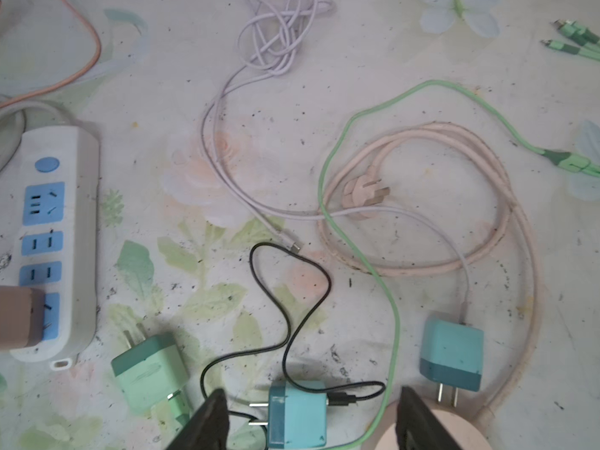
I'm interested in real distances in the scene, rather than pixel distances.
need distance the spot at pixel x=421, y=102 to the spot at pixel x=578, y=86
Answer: 0.170 meters
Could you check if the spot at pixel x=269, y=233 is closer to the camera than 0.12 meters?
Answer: No
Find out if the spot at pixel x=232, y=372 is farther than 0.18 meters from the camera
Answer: Yes
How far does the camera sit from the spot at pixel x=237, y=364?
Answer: 0.244 meters
